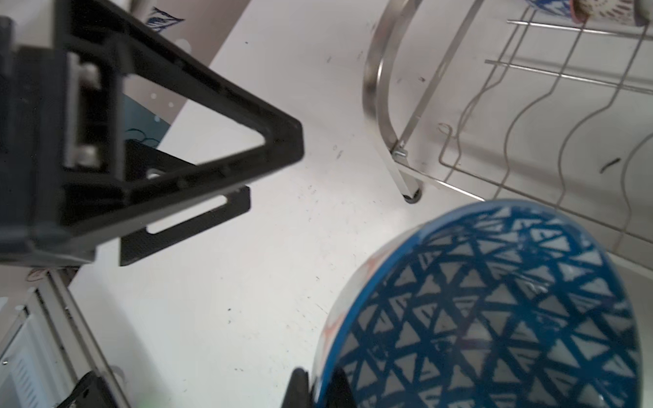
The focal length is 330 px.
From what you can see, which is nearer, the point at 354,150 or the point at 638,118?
the point at 638,118

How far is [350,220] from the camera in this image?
32.1 cm

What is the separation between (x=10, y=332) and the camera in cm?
49.6

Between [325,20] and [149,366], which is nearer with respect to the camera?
[149,366]

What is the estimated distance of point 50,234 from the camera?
2.83 inches

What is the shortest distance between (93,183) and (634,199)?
312 millimetres

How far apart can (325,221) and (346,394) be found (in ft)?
0.825

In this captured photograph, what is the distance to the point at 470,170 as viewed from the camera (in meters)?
0.286

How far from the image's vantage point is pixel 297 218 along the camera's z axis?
1.136 feet

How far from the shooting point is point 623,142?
24.6 centimetres

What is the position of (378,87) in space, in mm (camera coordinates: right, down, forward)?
(30, -63, 189)

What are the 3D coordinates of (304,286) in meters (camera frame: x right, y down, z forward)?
(-0.022, 0.075, 0.320)

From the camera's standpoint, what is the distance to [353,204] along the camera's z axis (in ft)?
1.067

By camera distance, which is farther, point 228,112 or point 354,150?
point 354,150

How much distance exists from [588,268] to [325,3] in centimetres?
42.3

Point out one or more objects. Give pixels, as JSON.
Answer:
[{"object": "lattice bowl", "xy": [485, 339]}]

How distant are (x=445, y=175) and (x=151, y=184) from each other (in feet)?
0.844

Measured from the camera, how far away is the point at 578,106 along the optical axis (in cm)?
26.5
